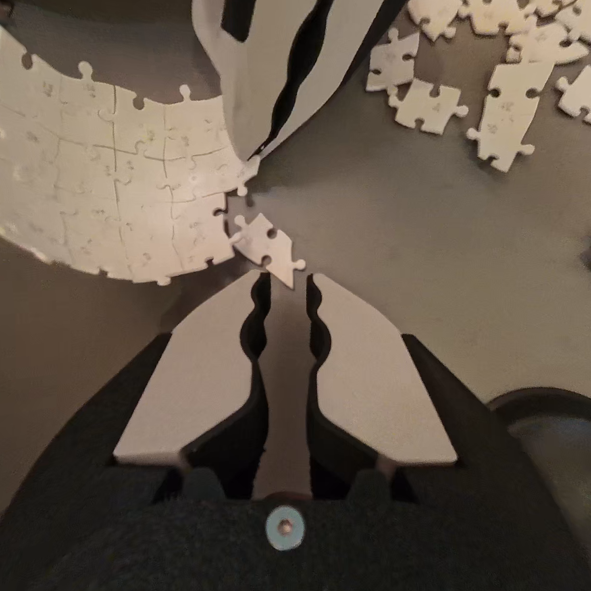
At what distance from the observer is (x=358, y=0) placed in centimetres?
13.5

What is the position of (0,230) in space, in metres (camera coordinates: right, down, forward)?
(-0.102, -0.022, 0.111)

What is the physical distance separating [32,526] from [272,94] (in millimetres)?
157

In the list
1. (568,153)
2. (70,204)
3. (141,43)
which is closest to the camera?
(70,204)

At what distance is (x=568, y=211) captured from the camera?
6.75 inches

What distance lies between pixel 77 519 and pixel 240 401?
0.110ft

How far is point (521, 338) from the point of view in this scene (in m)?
0.16

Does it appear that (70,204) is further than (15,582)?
Yes

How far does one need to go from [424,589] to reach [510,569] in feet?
0.04

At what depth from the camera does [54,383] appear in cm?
17.4

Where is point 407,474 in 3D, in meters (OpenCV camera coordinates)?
(0.021, 0.034, 0.060)

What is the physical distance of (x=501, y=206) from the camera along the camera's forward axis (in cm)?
17.4

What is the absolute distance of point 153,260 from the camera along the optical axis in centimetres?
15.6

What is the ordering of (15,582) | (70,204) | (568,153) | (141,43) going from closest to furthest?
(15,582)
(70,204)
(568,153)
(141,43)

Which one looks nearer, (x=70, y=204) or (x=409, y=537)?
(x=409, y=537)

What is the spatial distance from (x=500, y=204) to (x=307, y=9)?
0.13 metres

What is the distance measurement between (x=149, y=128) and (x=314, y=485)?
202 millimetres

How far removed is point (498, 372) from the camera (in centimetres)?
16.2

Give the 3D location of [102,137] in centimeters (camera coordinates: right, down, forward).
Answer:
(-9.5, -7.8, 16.0)

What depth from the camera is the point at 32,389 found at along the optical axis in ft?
0.57

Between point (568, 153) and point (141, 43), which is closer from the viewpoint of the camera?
point (568, 153)

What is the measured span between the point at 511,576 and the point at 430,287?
0.14 metres

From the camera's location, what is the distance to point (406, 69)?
0.19m
